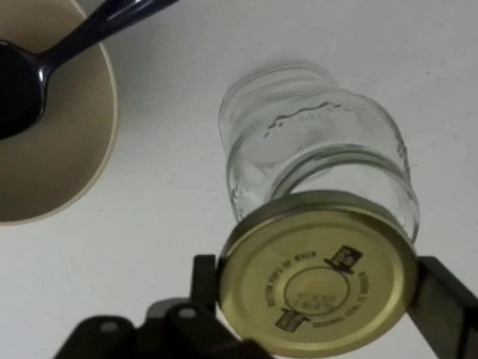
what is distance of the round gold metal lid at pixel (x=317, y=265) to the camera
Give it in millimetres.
~149 millimetres
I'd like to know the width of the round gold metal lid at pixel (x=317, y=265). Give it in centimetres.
~6.1 centimetres
